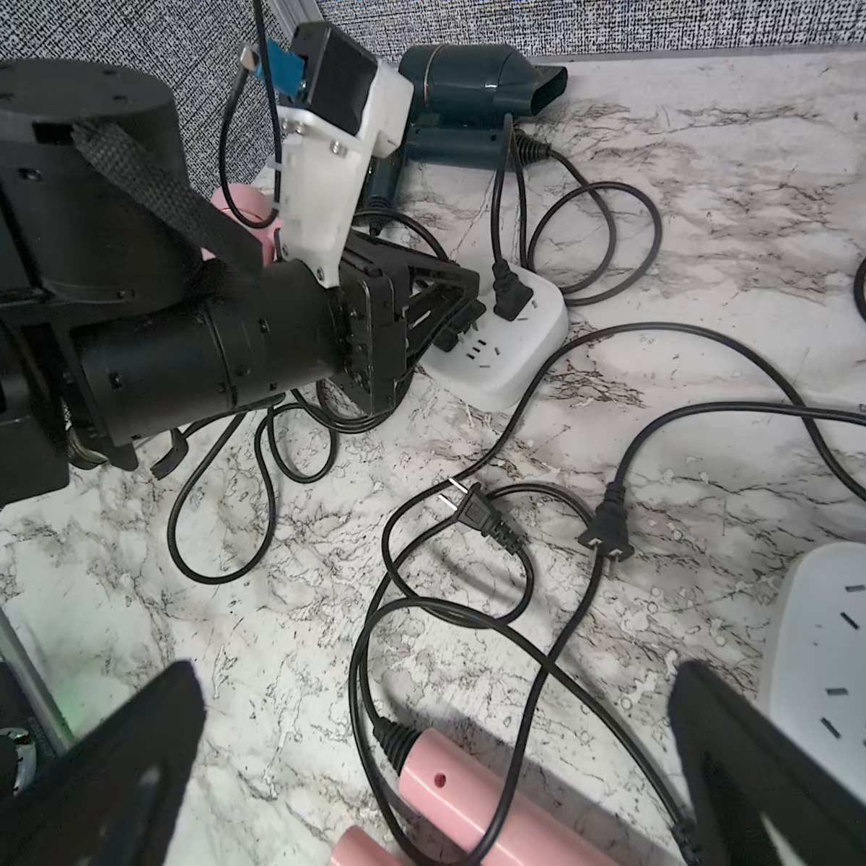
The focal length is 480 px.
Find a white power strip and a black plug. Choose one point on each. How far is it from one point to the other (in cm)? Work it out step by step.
White power strip: at (488, 368), depth ≈ 34.1 cm
Black plug: at (478, 515), depth ≈ 30.6 cm
Difference in the image plane ≈ 9.1 cm
Depth difference = 34.1 - 30.6 = 3.5 cm
Total distance = sqrt(difference in the image plane^2 + depth difference^2) = sqrt(9.1^2 + 3.5^2) = 9.7 cm
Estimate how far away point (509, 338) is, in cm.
34.3
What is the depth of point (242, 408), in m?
0.22
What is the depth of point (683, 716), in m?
0.10
